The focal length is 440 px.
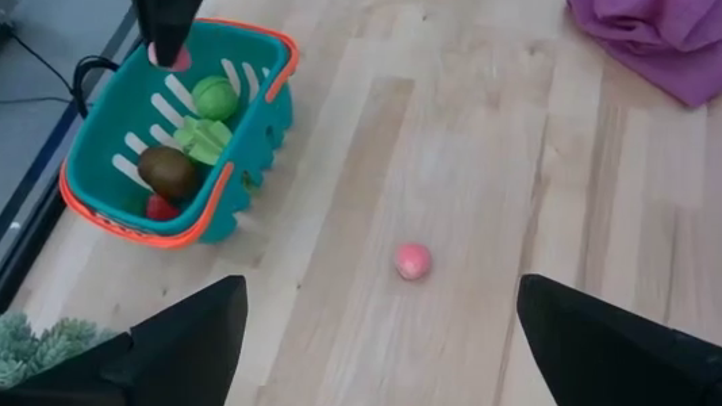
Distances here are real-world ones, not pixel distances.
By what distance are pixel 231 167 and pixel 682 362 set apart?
0.344 metres

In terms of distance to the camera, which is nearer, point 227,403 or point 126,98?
point 227,403

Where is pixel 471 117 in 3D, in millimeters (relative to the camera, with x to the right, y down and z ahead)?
(114, -89, 463)

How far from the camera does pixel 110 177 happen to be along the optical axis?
16.68 inches

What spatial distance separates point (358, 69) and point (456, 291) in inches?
10.84

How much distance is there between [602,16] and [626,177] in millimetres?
173

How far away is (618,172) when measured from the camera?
0.415 meters

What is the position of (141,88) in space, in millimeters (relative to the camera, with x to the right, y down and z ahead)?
(-224, -116, 442)

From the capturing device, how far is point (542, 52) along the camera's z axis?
0.486m

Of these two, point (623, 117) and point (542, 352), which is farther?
point (623, 117)

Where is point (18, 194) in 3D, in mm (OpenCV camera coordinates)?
(-1283, -33, 1583)

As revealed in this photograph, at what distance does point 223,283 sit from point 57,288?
453 mm

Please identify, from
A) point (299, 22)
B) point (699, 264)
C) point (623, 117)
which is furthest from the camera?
point (299, 22)

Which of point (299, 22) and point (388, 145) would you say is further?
point (299, 22)

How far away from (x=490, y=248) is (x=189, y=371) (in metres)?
0.359

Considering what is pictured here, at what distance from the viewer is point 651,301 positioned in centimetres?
36.4

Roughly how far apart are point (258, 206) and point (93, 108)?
0.584ft

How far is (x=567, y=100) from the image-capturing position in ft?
1.494

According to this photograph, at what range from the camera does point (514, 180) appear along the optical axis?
426 mm

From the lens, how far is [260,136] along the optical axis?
0.407 metres

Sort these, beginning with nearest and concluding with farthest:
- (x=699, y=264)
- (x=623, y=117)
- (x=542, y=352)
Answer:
(x=542, y=352) < (x=699, y=264) < (x=623, y=117)

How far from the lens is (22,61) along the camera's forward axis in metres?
1.871

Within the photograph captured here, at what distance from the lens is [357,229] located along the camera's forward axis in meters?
0.426
